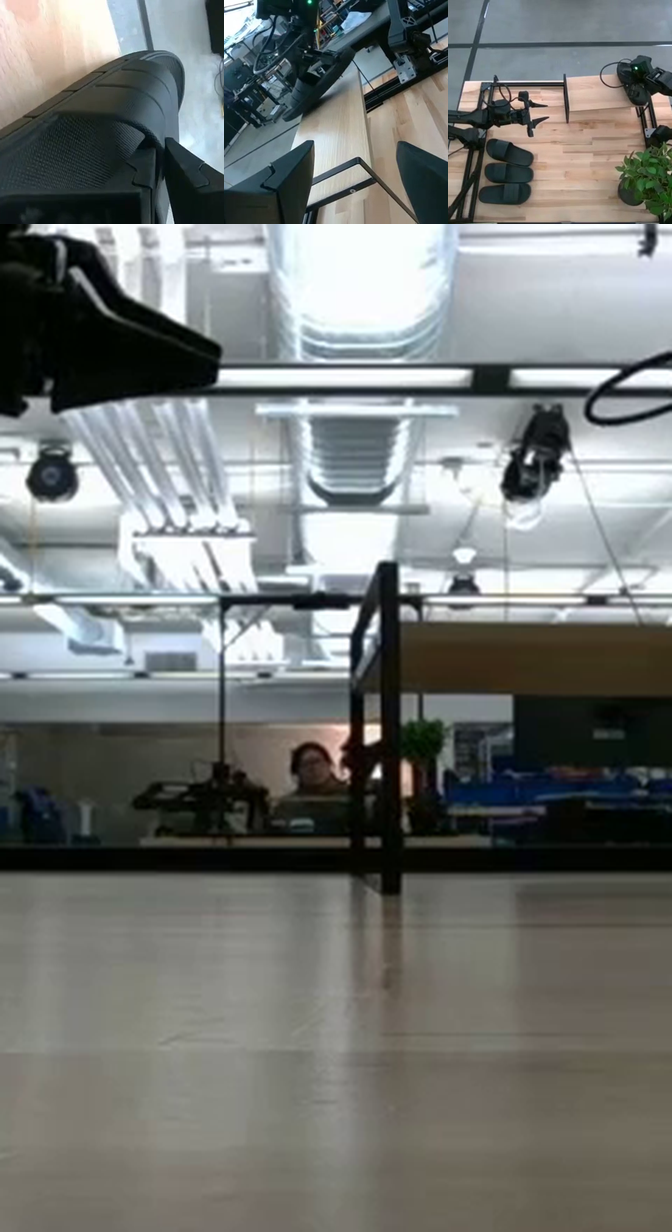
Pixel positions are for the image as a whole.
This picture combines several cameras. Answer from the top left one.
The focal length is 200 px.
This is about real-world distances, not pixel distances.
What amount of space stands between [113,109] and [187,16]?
2186mm

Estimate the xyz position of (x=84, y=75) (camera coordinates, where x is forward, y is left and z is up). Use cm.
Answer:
(17.2, 2.2, 3.0)

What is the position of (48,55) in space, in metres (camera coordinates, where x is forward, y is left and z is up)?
(0.154, 0.045, 0.041)

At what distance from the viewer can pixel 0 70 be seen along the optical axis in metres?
0.138

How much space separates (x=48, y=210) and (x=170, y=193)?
2.53 inches

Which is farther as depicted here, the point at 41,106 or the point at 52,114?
the point at 41,106

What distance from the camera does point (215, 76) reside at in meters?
2.330

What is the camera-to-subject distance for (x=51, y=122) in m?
0.121

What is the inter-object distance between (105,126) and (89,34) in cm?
8.5

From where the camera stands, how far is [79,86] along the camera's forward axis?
0.496 feet

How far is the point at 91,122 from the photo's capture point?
0.129 metres

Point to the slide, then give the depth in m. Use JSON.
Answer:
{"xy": [146, 142], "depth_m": 0.095}

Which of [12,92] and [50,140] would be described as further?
[12,92]

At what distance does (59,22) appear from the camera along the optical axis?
0.157 metres

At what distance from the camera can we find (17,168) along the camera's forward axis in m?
0.115

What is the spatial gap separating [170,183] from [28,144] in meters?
0.077

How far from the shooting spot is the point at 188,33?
194.4 cm

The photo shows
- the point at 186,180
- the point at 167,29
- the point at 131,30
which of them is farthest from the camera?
the point at 167,29
